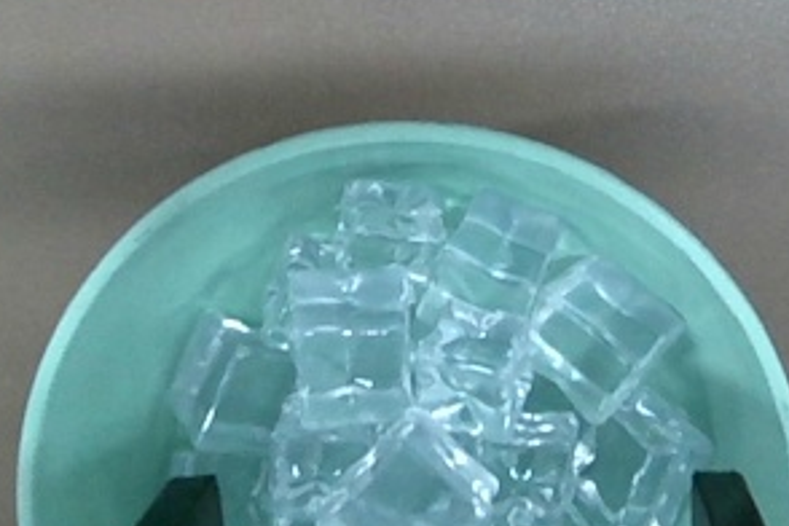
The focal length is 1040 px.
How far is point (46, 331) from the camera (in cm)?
22.7
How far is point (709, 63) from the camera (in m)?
0.218
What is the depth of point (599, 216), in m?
0.178
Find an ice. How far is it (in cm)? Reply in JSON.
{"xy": [605, 331], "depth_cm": 19.8}
